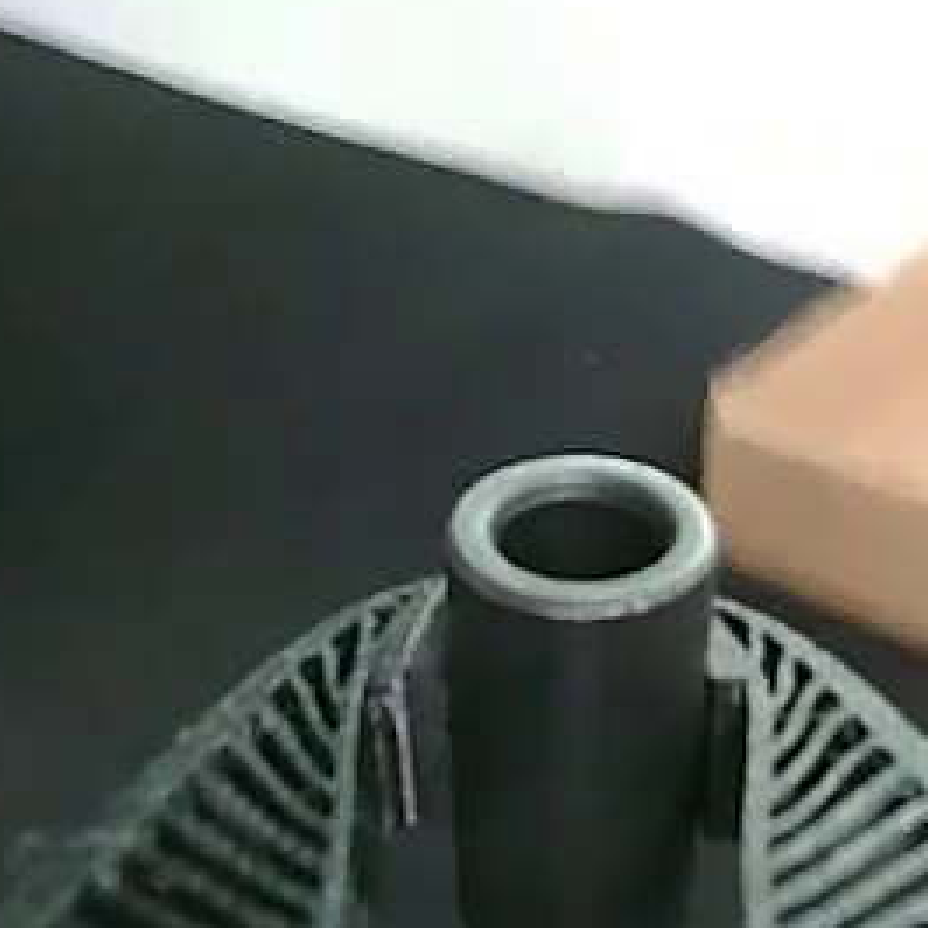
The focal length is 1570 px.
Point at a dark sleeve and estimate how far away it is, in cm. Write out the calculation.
Pixel: (579, 768)
Endpoints: (446, 713), (709, 722)
Apparent size = sqrt((709 - 446)^2 + (722 - 713)^2) = 263 px
Actual size: about 1.9 cm
Depth = focal length * actual size / apparent size = 1570 * 1.9 / 263 = 11.3 cm
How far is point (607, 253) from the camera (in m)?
0.542
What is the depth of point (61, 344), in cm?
46.9
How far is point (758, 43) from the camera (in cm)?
51.6
